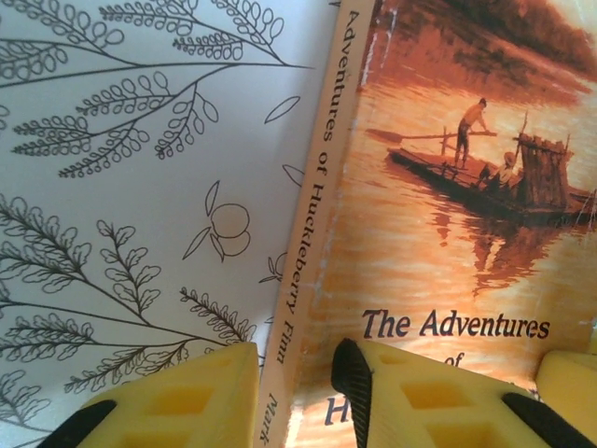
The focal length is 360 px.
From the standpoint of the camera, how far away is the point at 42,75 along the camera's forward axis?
0.214 feet

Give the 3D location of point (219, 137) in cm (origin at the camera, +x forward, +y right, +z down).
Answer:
(8.3, -1.9, -2.0)

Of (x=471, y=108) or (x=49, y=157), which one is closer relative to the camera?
(x=49, y=157)

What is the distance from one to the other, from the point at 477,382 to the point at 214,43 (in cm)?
8.7

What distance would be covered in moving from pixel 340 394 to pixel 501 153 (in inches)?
3.03

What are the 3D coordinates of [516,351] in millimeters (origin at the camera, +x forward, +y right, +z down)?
(120, 72, 42)

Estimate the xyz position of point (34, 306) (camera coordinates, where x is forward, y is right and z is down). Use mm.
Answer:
(73, -54, 17)

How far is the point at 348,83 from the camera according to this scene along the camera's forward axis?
0.264ft

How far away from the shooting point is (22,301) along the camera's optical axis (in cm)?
7.2

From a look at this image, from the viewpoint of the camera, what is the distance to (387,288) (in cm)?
9.2

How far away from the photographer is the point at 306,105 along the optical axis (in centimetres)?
9.1

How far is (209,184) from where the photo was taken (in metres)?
0.08

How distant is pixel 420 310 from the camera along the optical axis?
98mm

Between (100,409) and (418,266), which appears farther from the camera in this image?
(418,266)

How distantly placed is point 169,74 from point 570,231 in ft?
0.42

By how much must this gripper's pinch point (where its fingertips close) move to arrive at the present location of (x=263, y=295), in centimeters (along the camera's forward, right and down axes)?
(0.4, -1.2, -1.5)

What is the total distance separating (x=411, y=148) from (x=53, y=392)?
0.10 meters

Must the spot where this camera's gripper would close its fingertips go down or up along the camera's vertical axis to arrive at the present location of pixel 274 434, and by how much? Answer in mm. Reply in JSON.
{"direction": "down", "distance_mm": 20}

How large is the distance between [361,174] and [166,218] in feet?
0.15

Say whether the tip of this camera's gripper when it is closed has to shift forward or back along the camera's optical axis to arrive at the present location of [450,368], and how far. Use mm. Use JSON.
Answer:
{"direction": "back", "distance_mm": 20}

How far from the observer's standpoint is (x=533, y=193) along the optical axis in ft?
0.35

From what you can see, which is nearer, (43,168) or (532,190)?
(43,168)

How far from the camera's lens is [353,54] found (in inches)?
3.17

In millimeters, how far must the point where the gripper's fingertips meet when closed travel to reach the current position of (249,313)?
19
